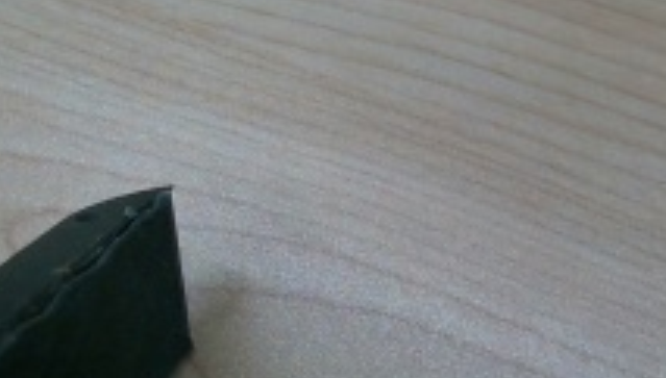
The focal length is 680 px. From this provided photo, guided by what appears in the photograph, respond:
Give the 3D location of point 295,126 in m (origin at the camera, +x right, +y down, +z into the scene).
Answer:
(-0.006, -0.010, 0.112)

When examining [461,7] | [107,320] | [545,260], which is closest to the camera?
[107,320]

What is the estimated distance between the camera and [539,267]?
95 mm

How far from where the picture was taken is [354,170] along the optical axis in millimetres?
107

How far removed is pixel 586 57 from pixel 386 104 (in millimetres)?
35

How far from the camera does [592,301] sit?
9.2 centimetres

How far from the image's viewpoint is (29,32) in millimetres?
129

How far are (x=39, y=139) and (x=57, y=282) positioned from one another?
5.8 centimetres

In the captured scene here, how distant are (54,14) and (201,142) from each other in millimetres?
41

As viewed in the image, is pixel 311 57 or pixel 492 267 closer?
pixel 492 267

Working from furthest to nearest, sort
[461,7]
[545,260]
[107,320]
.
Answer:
1. [461,7]
2. [545,260]
3. [107,320]

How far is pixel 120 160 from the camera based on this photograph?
11.4cm

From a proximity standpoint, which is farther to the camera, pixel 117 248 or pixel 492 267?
pixel 492 267

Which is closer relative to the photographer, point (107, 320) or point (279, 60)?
point (107, 320)

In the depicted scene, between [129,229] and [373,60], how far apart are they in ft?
0.179

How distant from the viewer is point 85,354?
0.229ft

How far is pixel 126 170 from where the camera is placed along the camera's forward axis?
0.113 meters

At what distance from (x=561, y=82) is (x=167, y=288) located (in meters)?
0.068

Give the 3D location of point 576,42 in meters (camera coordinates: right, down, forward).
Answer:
(0.042, -0.025, 0.111)

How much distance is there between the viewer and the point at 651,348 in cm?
8.8

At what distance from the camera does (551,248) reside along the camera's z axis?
96 millimetres

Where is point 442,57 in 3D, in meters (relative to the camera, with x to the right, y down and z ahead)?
(0.019, -0.022, 0.114)

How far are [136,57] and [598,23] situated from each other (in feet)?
0.262
